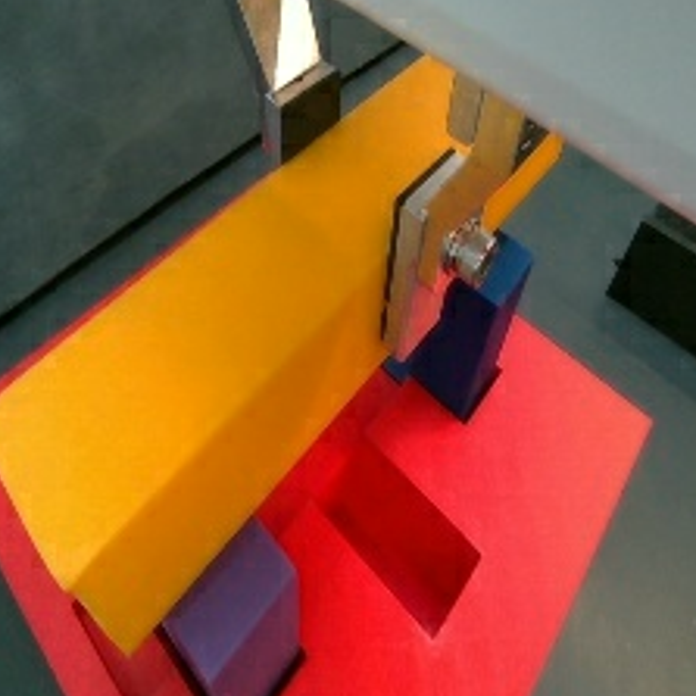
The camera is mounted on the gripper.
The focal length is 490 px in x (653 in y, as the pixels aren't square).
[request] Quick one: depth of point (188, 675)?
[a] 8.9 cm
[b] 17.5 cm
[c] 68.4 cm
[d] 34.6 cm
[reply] b
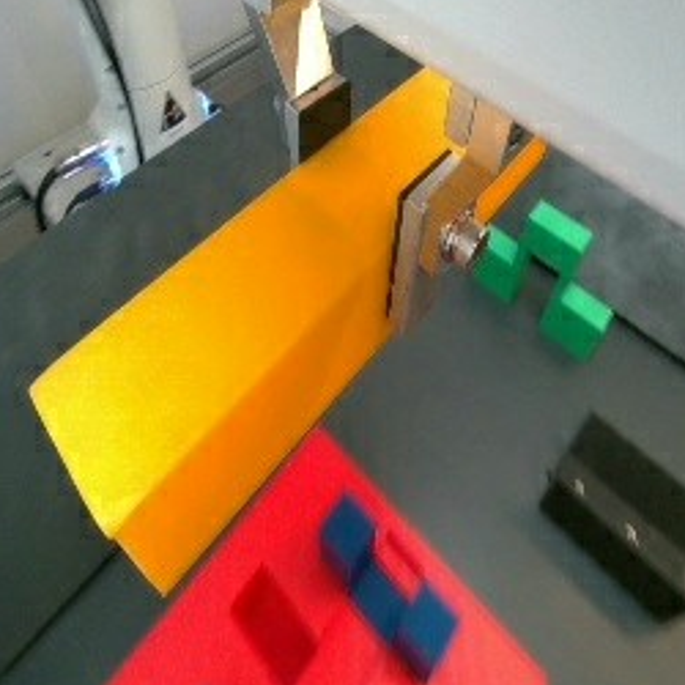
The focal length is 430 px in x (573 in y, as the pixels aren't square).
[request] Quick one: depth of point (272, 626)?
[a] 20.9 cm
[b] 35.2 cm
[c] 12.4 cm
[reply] b
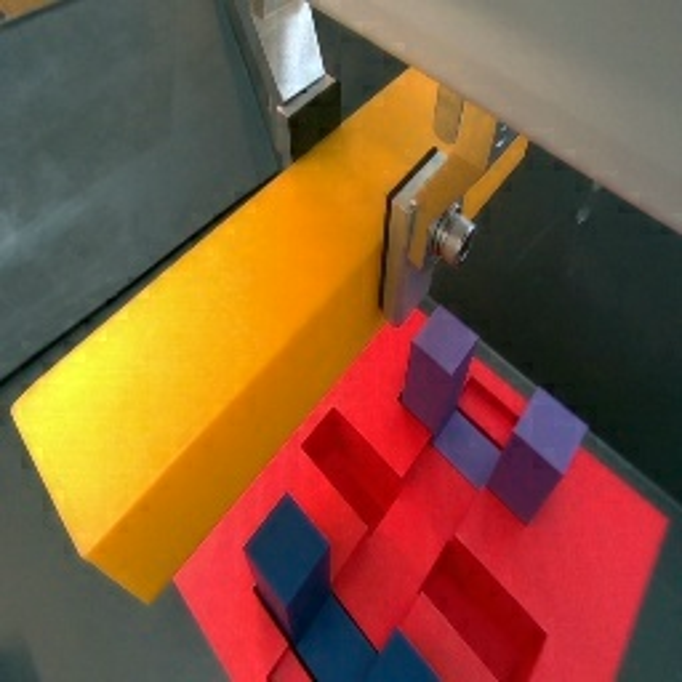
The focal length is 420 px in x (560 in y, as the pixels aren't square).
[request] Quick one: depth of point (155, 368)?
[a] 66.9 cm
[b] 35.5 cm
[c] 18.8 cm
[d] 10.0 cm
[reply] d
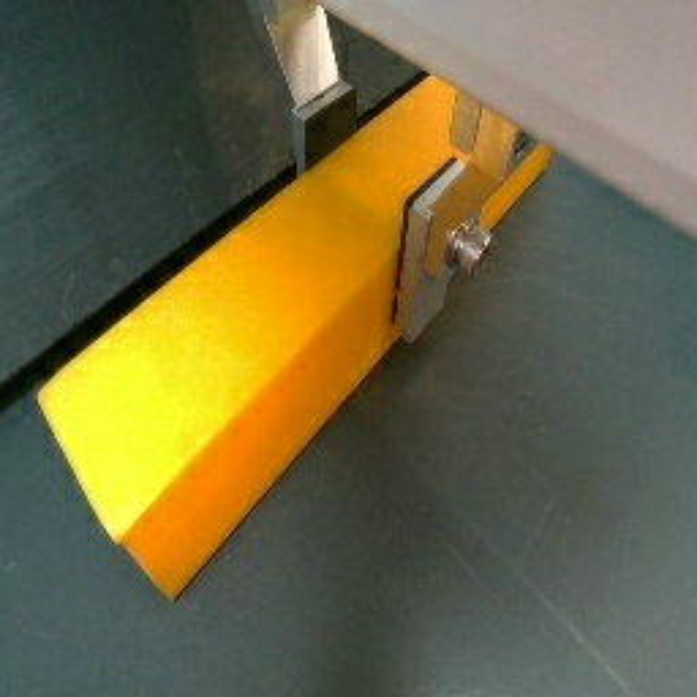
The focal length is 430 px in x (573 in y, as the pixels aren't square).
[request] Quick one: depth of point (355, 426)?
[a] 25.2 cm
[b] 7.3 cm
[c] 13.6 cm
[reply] c
